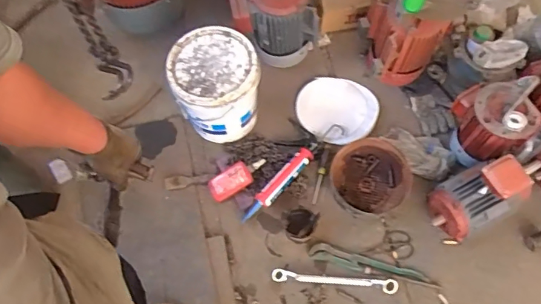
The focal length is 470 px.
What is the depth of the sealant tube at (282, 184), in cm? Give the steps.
Edge pixels: (310, 150), (242, 221)
Physical span across the view ≈ 32.4 cm
Apparent span = √((310 − 242)² + (221 − 150)²) = 98 px
Depth = focal length × physical span ÷ apparent span = 470 × 32.4 ÷ 98 = 155.4 cm
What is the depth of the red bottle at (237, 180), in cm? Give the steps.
Edge pixels: (211, 194), (265, 159)
Physical span across the view ≈ 21.5 cm
Apparent span = √((265 − 211)² + (194 − 159)²) = 64 px
Depth = focal length × physical span ÷ apparent span = 470 × 21.5 ÷ 64 = 157.9 cm
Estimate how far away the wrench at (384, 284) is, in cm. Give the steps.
Edge pixels: (271, 275), (399, 287)
Physical span across the view ≈ 39.2 cm
Apparent span = √((399 − 271)² + (287 − 275)²) = 129 px
Depth = focal length × physical span ÷ apparent span = 470 × 39.2 ÷ 129 = 142.8 cm
